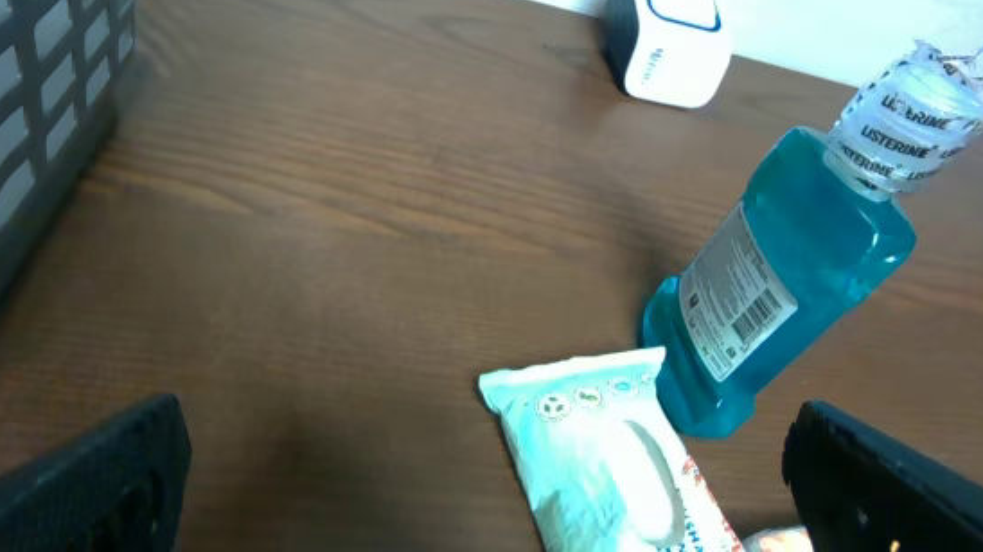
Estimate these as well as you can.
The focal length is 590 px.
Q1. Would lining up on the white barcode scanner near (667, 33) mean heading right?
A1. yes

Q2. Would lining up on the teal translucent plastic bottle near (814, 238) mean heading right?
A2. yes

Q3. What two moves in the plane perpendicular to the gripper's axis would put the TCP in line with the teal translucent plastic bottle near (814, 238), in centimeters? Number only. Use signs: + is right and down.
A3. 11.3, 2.2

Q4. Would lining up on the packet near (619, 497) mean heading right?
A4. yes

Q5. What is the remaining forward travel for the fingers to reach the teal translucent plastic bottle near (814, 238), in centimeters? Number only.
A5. 11.6

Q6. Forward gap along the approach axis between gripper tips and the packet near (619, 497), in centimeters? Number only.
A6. 7.1

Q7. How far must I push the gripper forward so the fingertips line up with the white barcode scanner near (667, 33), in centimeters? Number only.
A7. 40.7

